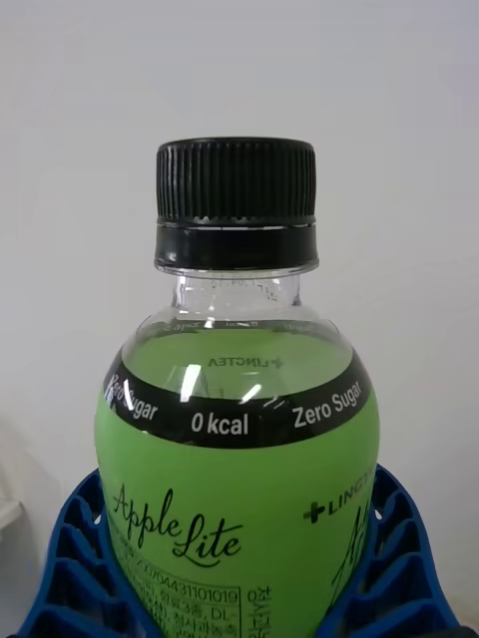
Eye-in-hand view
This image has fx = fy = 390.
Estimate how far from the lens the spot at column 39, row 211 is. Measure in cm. 39.7
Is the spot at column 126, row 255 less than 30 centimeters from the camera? nope
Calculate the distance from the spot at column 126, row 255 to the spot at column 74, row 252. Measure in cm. 6.4
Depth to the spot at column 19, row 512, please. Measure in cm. 68.8
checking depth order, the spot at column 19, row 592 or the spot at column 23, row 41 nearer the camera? spot at column 23, row 41
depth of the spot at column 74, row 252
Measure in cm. 39.5
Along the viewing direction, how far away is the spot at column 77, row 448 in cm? 50.8
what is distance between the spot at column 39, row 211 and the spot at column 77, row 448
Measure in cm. 30.0
